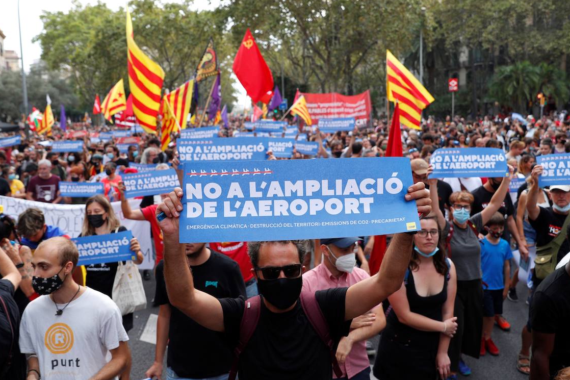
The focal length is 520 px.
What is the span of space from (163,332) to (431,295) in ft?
5.94

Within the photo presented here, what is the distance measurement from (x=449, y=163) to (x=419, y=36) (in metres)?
38.6

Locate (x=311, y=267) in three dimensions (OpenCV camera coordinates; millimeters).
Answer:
(311, 891, 6085)

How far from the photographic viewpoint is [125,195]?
602 cm

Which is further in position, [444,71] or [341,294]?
[444,71]

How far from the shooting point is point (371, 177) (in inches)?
83.3

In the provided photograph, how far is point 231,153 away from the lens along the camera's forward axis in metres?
7.73

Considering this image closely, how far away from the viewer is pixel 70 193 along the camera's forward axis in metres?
7.63

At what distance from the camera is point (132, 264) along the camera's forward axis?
4552 mm

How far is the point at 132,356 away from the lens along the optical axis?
5407 millimetres

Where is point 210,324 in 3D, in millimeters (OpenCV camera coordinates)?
(-305, 554, 2168)

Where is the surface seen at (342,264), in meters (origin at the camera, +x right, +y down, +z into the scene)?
(0.35, 0.45, 3.20)

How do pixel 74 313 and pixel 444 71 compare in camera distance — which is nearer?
pixel 74 313

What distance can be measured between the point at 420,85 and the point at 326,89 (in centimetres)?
2333

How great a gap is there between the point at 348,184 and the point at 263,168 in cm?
35

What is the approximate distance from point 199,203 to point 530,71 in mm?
39632

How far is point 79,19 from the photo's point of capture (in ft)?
161

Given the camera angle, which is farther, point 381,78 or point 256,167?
point 381,78

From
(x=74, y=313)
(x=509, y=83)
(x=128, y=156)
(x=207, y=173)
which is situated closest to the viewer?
(x=207, y=173)

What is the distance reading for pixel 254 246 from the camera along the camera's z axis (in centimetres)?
226

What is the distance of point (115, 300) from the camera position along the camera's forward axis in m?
4.33

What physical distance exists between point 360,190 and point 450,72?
176ft

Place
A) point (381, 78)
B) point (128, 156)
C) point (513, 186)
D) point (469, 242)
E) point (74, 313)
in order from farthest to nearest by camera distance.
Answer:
1. point (381, 78)
2. point (128, 156)
3. point (513, 186)
4. point (469, 242)
5. point (74, 313)
